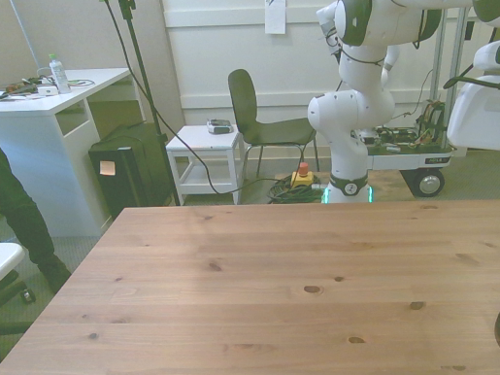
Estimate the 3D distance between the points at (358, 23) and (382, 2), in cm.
5.3
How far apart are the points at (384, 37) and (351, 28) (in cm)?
7.4
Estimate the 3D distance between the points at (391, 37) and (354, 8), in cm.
10.0
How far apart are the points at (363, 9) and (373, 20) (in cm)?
3.2
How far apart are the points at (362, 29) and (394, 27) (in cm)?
6.5
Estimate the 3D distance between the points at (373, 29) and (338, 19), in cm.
7.2
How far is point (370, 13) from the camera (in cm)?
72.6
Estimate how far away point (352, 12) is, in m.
0.72
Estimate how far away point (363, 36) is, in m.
0.76
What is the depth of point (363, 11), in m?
0.72
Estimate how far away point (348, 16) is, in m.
0.73
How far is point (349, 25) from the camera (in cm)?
73.9
